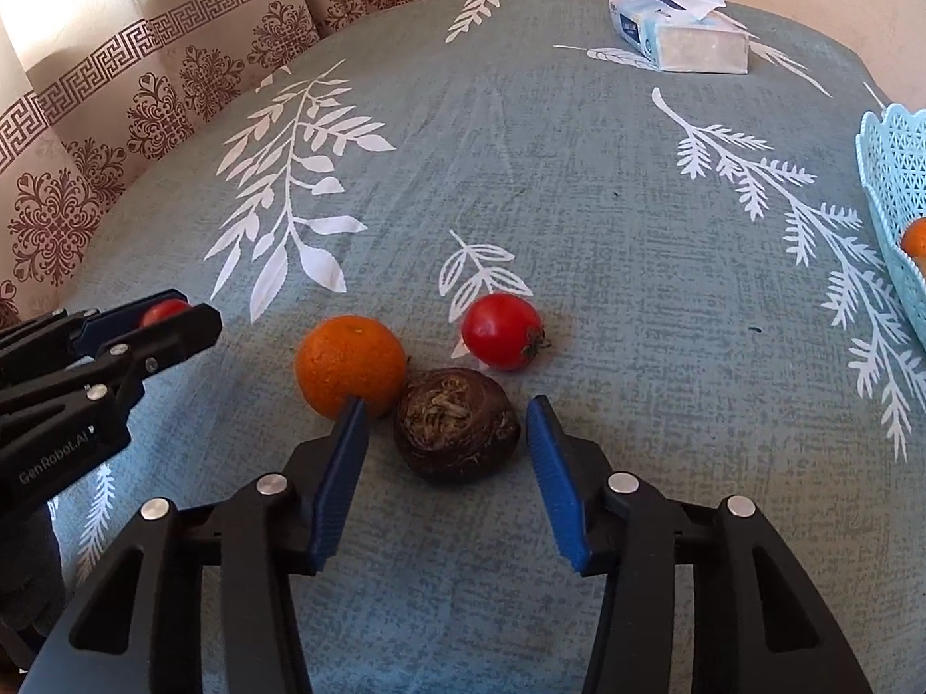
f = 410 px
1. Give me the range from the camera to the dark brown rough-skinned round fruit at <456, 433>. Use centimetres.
11.2
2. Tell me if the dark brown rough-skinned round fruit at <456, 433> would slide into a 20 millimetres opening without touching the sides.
No
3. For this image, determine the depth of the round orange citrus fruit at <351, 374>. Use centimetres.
12.5
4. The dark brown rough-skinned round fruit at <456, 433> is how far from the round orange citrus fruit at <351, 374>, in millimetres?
38
